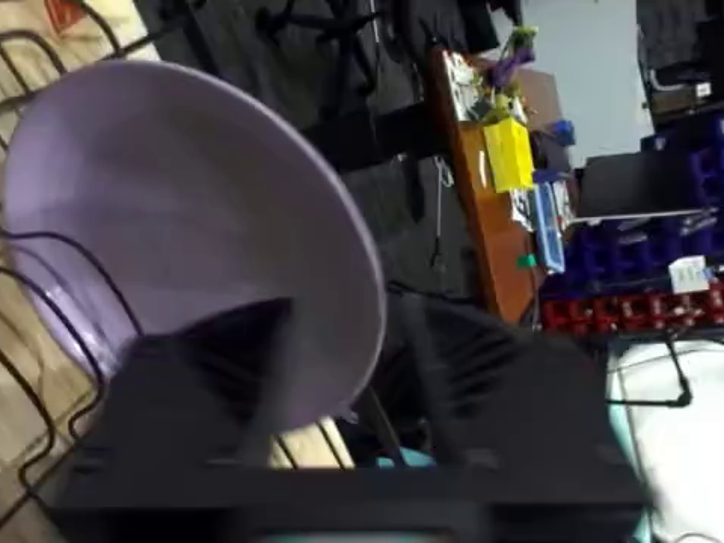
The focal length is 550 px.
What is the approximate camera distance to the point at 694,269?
1.823 m

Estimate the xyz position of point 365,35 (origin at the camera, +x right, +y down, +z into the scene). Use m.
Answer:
(0.018, -1.181, 2.741)

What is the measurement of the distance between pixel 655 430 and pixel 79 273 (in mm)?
1899

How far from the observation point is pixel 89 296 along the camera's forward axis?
25.2 cm

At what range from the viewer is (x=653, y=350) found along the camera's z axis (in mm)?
1909

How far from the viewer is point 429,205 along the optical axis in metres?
3.203

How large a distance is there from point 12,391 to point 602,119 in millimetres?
3766

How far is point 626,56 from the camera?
333.0cm

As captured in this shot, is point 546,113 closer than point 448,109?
No

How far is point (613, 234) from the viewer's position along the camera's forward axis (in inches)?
149.01

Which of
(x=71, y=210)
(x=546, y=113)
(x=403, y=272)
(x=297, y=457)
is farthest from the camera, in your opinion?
(x=403, y=272)

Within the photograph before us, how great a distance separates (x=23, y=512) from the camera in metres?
0.241

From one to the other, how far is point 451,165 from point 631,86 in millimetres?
2644

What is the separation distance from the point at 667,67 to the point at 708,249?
1.161 meters

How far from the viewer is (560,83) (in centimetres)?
351.6

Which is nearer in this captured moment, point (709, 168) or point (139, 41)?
point (139, 41)

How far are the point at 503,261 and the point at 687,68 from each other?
2639 mm

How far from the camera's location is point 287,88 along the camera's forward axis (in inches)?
79.92

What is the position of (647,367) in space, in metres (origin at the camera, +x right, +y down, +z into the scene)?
(0.955, 0.321, 1.879)

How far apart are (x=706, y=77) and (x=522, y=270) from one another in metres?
2.505

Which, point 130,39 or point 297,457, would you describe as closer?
point 130,39

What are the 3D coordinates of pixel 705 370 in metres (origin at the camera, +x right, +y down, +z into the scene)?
(1.106, 0.319, 1.816)

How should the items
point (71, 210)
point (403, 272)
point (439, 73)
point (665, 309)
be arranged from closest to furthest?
point (71, 210) < point (439, 73) < point (403, 272) < point (665, 309)
